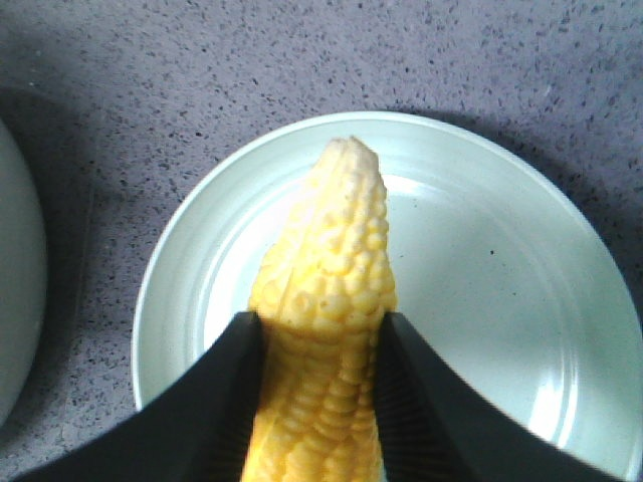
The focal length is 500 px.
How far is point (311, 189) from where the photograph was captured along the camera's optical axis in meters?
0.118

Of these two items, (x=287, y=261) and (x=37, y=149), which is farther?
(x=37, y=149)

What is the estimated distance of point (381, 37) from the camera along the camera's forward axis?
0.744 ft

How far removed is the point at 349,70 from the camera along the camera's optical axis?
230 mm

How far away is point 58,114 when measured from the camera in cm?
28.2

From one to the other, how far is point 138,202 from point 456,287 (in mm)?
167

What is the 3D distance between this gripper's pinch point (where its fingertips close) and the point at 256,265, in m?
0.114

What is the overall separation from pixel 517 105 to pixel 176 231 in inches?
6.13

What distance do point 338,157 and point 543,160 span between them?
4.76 inches

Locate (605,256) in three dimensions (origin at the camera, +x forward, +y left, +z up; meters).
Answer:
(0.171, -0.096, -0.011)

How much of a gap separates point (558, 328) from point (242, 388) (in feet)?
0.452

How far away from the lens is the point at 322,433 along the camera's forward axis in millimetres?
112

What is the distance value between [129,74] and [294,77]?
0.096 m

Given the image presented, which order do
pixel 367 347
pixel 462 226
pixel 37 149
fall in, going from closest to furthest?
1. pixel 367 347
2. pixel 462 226
3. pixel 37 149

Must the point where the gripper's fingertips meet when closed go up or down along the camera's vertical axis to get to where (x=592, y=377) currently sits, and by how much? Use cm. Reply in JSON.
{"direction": "down", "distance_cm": 2.3}

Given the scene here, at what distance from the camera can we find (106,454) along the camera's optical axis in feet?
0.205

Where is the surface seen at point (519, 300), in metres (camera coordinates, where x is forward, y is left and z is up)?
(0.192, -0.075, -0.029)

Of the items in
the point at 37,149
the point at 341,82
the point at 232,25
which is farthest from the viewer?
the point at 37,149

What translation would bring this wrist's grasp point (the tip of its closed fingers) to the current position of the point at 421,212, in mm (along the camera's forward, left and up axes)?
(83, -40, 35)

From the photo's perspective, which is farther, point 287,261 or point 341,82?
point 341,82

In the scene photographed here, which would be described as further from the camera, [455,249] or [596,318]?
[455,249]

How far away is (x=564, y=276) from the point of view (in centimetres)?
18.0

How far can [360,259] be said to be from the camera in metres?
0.112

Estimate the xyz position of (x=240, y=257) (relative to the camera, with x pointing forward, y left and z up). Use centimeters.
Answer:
(23.1, 3.8, -1.5)

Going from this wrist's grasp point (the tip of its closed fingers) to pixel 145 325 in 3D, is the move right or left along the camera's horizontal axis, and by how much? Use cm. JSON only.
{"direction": "left", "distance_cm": 8.0}

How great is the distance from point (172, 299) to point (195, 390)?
158 mm

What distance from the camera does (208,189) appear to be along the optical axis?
0.221m
